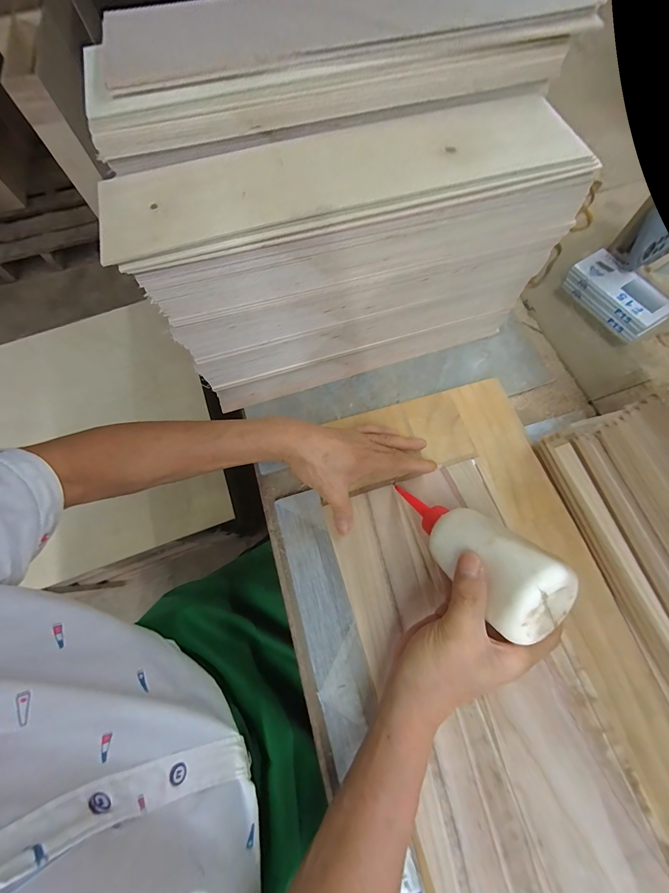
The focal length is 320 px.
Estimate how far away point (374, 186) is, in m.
0.244
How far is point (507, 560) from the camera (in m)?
0.242
